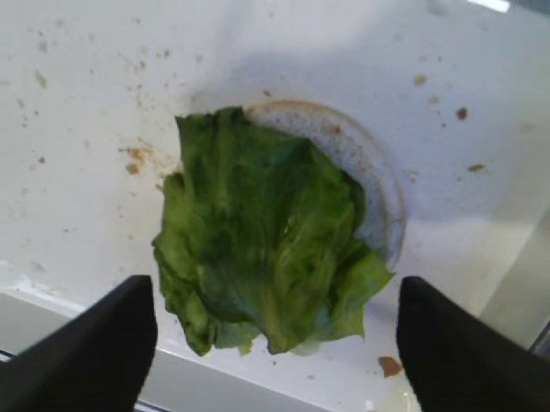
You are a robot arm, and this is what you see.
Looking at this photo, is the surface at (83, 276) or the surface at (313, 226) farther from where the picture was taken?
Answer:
The surface at (83, 276)
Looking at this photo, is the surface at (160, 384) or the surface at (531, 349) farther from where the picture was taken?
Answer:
The surface at (160, 384)
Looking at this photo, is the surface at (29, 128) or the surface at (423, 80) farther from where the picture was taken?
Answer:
The surface at (29, 128)
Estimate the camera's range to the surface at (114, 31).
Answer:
Around 6.2 in
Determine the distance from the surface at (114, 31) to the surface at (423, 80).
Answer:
Around 4.5 in
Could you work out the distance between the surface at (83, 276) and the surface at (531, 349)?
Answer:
Around 7.7 in
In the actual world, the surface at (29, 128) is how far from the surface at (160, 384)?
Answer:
Around 5.2 in
